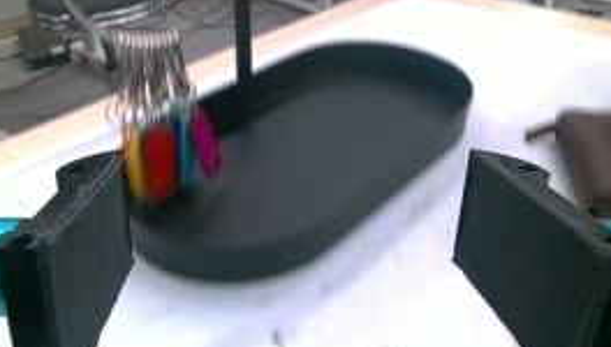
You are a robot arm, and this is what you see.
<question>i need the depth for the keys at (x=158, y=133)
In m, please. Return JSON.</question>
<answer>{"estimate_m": 0.285}</answer>
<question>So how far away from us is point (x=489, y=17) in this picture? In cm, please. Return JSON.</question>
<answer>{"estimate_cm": 59.7}</answer>
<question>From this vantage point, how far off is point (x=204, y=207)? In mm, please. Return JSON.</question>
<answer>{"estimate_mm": 319}</answer>
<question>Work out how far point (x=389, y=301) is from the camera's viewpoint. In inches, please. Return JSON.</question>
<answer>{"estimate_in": 10.4}</answer>
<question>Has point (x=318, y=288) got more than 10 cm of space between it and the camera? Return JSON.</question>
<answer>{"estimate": true}</answer>
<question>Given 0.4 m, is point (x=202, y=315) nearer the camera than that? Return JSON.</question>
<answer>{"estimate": true}</answer>
